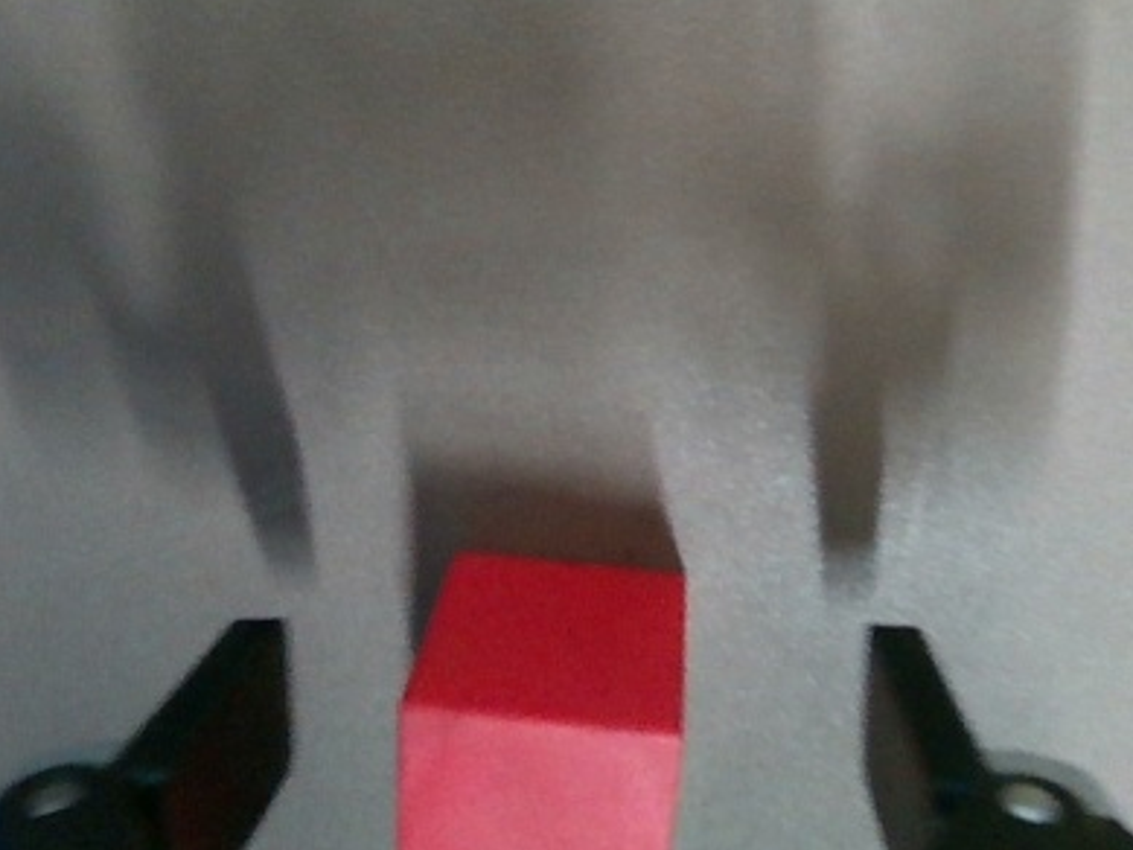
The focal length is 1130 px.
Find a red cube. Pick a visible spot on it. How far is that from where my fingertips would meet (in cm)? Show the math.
Where the fingertips would meet: pixel (578, 709), depth ≈ 16.4 cm
Red cube: pixel (546, 691), depth ≈ 13.8 cm
Ahead = object depth − fingertip depth = 13.8 − 16.4 = -2.6 cm
Right of the fingertips ≈ -0.2 cm
Down from the fingertips ≈ -1.2 cm
Straight-line distance = √(ahead² + right² + down²) = √((-2.6)² + (-0.2)² + (-1.2)²) = 2.9 cm
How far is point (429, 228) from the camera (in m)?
0.152
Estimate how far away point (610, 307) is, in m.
0.153
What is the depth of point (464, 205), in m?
0.150
